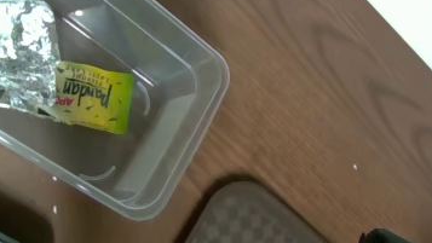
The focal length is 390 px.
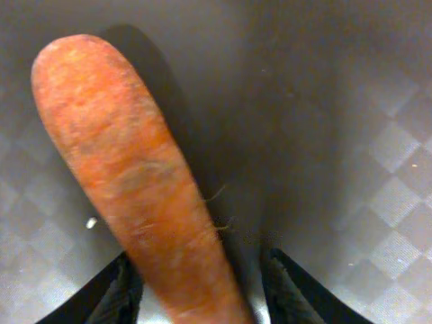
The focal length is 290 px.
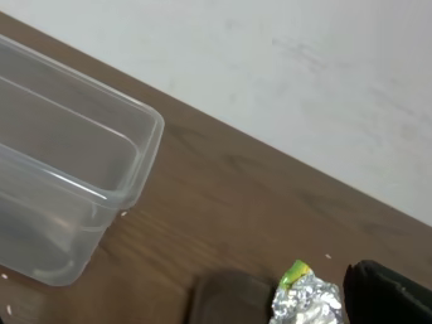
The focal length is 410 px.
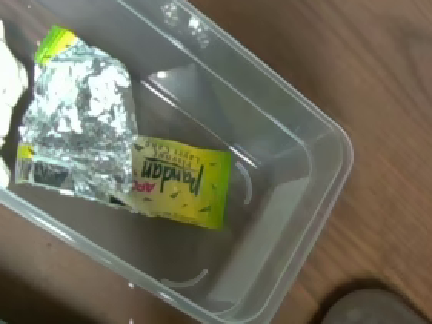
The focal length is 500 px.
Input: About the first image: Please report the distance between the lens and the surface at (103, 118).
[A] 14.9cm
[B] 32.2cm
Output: B
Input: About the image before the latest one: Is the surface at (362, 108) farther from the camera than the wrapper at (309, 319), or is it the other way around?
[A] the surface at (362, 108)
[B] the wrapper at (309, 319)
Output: A
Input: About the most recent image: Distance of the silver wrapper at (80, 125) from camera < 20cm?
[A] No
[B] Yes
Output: A
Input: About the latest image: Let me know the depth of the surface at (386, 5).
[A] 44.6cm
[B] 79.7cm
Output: A
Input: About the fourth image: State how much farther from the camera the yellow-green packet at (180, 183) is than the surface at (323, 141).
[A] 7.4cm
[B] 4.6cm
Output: B
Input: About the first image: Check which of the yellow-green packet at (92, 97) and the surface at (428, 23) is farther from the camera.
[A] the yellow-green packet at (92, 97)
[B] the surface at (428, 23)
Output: B
